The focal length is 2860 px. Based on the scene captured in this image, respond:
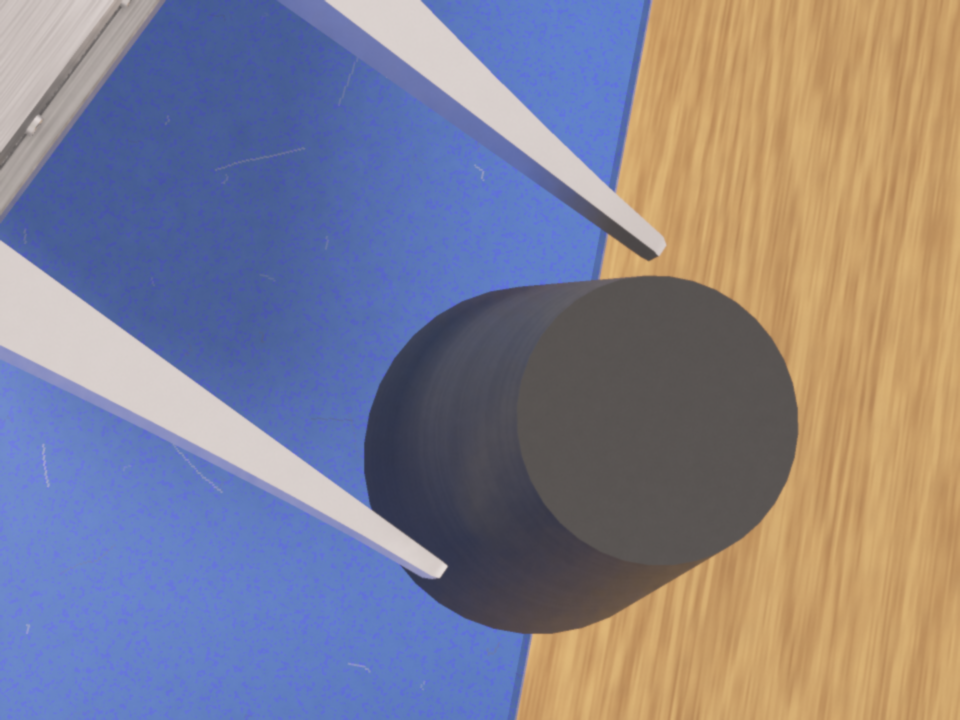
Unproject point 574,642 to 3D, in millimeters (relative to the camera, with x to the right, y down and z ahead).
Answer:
(60, 180, 1830)

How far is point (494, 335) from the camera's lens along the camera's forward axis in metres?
0.602

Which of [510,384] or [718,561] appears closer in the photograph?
[510,384]

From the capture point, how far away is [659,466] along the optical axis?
568 mm

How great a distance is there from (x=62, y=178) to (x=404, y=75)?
0.953 feet

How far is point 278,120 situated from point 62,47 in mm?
305

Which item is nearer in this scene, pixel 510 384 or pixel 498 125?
pixel 510 384

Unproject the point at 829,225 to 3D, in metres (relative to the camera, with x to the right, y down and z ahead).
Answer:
(0.239, -0.092, 1.956)

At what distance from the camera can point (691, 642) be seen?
183.2 cm

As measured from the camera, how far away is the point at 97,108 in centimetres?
90.2

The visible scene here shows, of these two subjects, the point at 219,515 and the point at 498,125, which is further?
the point at 219,515

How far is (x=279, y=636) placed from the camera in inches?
32.75

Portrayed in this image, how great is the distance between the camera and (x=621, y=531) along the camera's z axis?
1.856ft

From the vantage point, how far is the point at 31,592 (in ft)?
2.742

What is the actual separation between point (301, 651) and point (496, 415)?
270 mm

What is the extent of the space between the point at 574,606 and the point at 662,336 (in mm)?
82

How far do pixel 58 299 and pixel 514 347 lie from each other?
0.313 feet

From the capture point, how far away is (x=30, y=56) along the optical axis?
59.6cm

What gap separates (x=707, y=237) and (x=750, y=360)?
4.533 ft

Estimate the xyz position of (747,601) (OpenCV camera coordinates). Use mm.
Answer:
(172, 155, 1844)

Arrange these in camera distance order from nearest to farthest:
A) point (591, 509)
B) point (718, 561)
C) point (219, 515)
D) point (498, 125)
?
point (591, 509), point (498, 125), point (219, 515), point (718, 561)

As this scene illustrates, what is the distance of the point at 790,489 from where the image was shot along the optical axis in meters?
1.876

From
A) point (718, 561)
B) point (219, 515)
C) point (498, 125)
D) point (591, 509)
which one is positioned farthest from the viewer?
point (718, 561)
